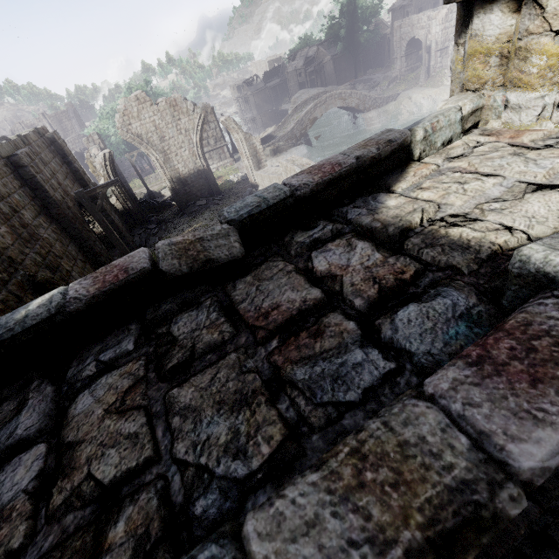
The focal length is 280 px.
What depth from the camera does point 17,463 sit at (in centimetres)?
125

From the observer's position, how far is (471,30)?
2.35m

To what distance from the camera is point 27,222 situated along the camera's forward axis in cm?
806

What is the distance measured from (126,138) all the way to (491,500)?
72.5 ft

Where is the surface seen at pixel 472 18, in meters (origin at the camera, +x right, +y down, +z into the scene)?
(1.59, -2.14, 2.29)

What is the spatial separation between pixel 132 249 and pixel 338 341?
58.9 ft

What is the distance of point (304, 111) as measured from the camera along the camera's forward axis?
33.0 meters

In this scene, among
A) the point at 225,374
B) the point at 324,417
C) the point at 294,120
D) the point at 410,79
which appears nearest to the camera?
the point at 324,417

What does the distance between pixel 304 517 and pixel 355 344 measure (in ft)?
2.32

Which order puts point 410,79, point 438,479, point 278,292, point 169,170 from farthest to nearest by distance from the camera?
point 410,79, point 169,170, point 278,292, point 438,479

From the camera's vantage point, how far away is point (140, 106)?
17203mm

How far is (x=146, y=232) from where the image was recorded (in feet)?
62.4

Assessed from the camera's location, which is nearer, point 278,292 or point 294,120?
point 278,292

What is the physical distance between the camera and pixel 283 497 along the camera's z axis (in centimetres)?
65

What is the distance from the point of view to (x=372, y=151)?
2186 mm

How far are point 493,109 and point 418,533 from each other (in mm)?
3222

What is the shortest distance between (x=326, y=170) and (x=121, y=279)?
1.61 metres

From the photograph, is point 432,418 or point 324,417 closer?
point 432,418

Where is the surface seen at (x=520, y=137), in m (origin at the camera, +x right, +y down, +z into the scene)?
(1.91, -1.12, 2.21)

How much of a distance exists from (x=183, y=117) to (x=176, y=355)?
69.0ft

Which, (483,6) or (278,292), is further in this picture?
(483,6)

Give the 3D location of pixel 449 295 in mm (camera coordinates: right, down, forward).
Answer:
(775, 74, 1274)

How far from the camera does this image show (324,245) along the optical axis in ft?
6.06
